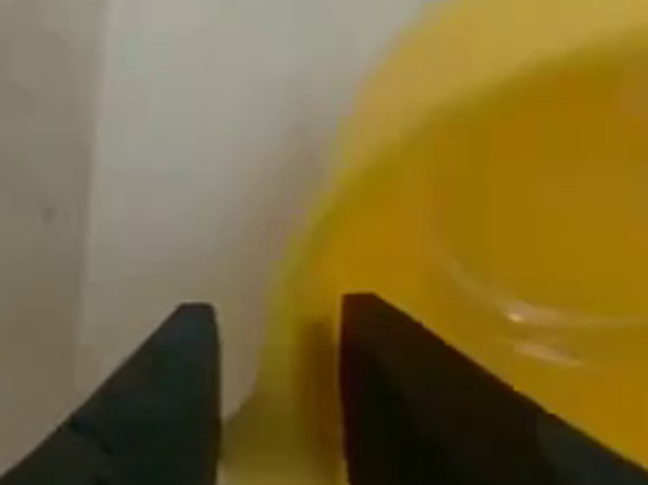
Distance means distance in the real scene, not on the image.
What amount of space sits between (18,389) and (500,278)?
64 mm

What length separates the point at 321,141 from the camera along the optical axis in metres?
0.133

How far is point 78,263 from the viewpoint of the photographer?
4.79 inches

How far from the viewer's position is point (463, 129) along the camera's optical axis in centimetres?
11.5

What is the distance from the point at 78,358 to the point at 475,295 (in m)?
0.052

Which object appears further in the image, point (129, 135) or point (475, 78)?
point (129, 135)

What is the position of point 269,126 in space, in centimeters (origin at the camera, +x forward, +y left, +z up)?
(13.1, 0.8, 1.6)

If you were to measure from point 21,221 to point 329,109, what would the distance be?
4.6 cm

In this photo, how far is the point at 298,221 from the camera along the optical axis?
0.429ft

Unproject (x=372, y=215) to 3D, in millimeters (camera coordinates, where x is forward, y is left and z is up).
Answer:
(110, -5, 3)

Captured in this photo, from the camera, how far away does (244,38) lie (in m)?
0.131

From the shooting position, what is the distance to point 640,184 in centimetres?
12.0

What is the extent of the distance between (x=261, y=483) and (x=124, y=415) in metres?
0.034

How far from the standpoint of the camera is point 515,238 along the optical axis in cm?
12.0

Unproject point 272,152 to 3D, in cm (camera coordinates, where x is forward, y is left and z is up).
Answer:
(13.0, 0.8, 1.3)

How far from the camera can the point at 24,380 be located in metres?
0.118

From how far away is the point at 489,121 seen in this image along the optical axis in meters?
0.116

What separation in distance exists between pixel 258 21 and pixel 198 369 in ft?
0.208

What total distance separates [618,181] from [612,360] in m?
0.023
